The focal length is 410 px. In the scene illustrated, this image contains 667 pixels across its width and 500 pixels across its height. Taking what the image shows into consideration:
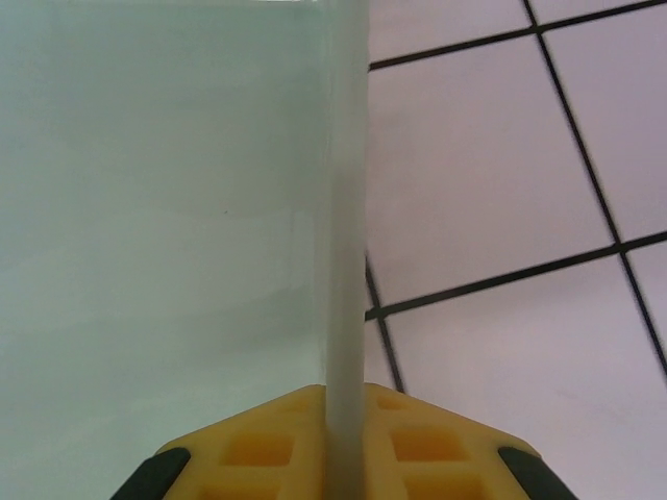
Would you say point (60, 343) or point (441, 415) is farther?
point (60, 343)

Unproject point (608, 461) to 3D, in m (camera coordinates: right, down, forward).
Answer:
(0.101, 0.076, 0.150)

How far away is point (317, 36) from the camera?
17.0 cm

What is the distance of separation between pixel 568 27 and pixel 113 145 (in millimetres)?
200

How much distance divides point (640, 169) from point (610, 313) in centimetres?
6.2

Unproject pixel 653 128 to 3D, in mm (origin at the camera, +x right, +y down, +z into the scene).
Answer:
(135, -53, 172)

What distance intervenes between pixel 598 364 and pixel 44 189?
22.5 centimetres

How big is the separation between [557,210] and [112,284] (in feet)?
0.58

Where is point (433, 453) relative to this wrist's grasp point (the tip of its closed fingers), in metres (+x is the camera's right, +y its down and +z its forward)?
(0.016, 0.001, -0.021)

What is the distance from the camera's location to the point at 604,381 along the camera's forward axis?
0.15 metres

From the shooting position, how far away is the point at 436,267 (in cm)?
16.0

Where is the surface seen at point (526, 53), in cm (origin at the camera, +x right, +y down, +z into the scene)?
(8.4, -8.7, 17.7)

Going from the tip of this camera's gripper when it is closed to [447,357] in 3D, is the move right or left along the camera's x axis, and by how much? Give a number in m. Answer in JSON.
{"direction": "right", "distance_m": 0.041}

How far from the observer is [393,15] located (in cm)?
17.8

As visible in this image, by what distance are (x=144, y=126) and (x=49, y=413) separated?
11.3cm

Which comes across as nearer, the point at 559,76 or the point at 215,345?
the point at 215,345

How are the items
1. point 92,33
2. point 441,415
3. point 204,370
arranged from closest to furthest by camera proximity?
point 441,415 < point 204,370 < point 92,33

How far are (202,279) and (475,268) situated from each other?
10.5cm

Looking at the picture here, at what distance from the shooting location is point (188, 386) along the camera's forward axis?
0.15m

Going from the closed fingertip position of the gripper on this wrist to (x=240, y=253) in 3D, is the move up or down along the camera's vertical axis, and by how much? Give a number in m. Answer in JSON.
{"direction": "up", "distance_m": 0.035}

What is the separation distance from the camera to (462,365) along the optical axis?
0.507ft

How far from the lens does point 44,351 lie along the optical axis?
15.0 centimetres

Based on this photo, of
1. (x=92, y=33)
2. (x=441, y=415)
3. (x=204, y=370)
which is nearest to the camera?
(x=441, y=415)

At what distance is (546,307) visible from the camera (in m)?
0.16

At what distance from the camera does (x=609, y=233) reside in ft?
0.54

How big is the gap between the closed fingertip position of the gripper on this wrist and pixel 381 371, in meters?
0.06
